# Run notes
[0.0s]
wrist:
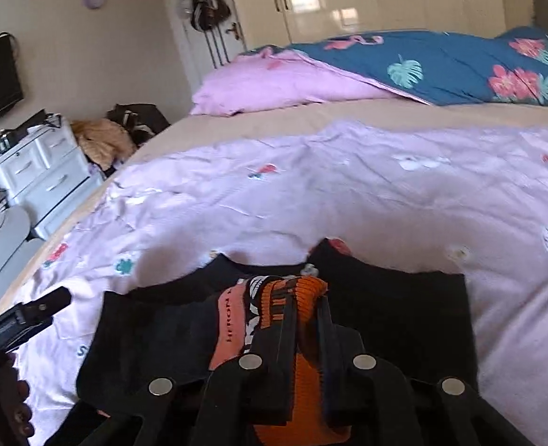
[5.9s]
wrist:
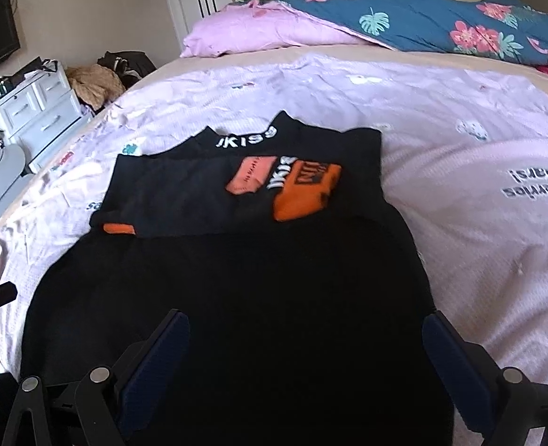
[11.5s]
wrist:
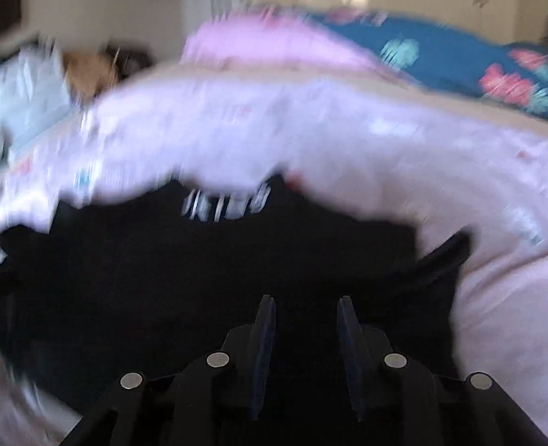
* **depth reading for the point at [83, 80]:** 1289 millimetres
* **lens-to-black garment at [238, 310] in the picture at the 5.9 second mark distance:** 214 millimetres
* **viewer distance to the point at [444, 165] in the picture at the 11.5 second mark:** 345 millimetres
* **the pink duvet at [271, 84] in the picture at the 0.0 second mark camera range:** 1020 millimetres
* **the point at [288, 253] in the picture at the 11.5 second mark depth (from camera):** 235 millimetres
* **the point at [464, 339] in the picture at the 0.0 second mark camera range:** 177 millimetres
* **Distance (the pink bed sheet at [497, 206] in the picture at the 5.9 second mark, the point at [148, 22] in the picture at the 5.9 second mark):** 3453 millimetres
